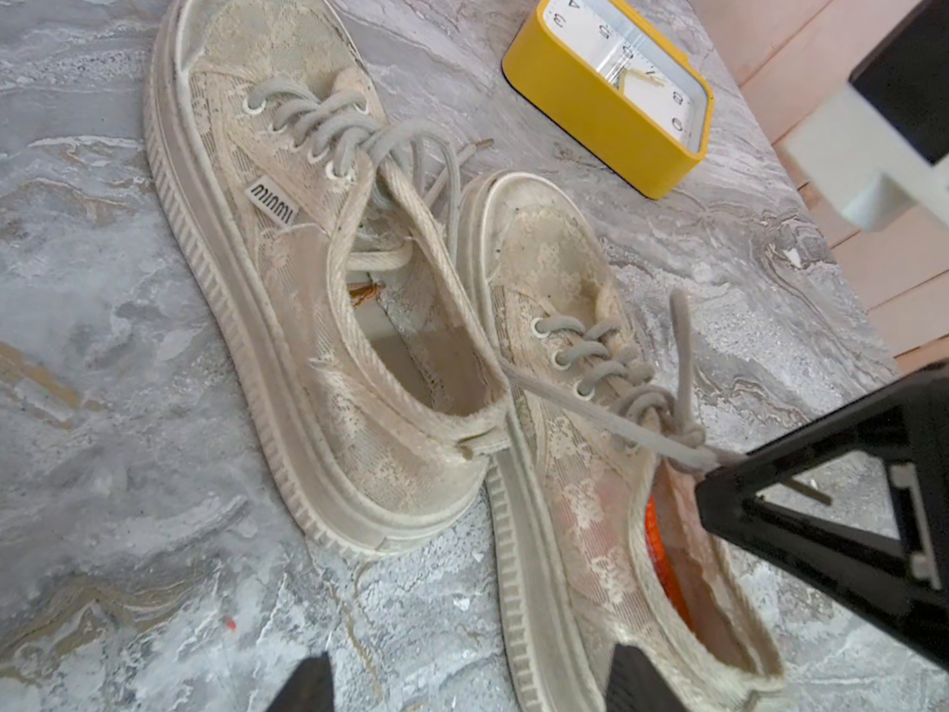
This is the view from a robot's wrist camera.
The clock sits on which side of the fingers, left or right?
right
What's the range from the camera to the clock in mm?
370 millimetres
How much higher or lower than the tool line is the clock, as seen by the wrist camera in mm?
46 millimetres up
